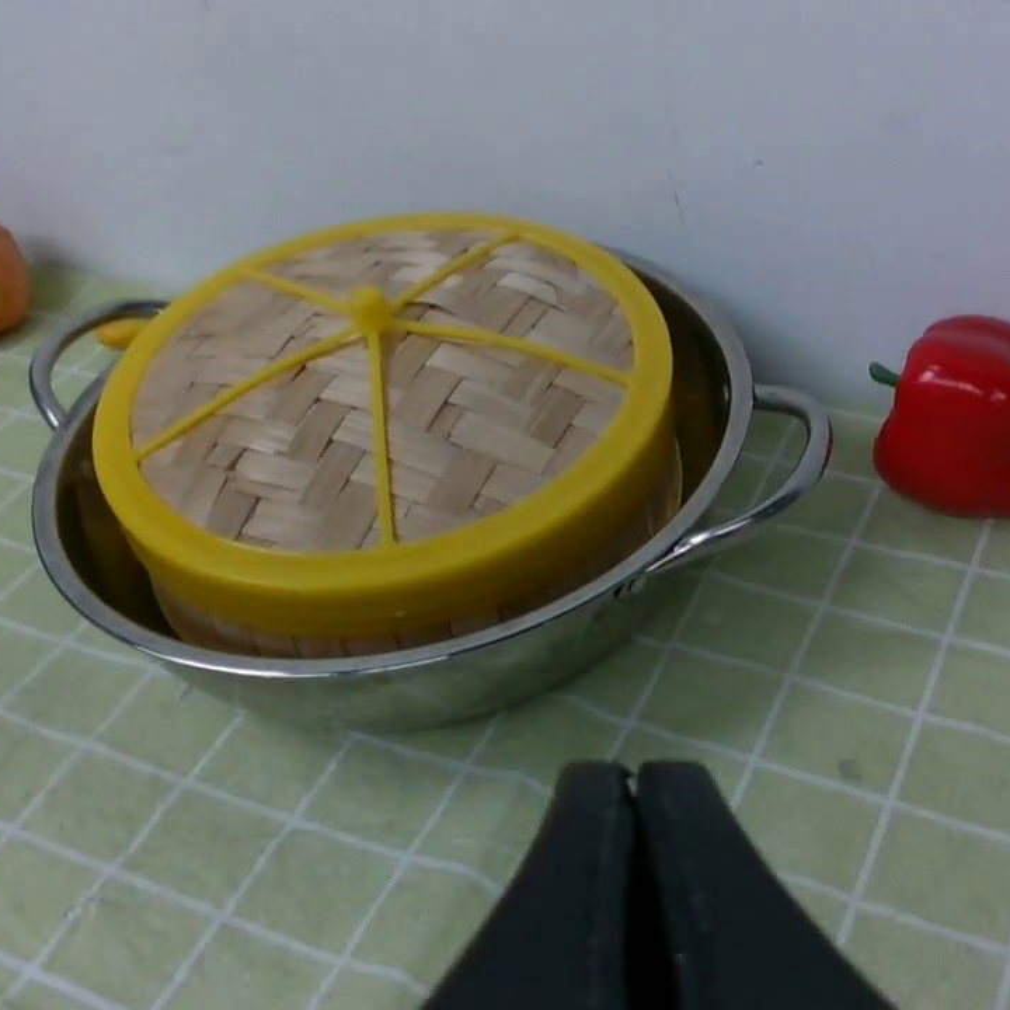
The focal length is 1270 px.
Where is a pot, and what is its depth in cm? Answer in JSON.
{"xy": [429, 685], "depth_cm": 41.7}
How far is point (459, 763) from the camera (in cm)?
46.3
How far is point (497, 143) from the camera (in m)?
0.573
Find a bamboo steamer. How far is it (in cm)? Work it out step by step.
Position in the image: (386, 443)
Edges: (108, 504), (671, 363)
Span in pixels = sqrt((671 - 108)**2 + (504 - 363)**2) = 580 px
Actual span ~ 21.5 cm
Distance = focal length * actual span / span in pixels = 1270 * 21.5 / 580 = 47.1 cm
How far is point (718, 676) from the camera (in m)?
0.479
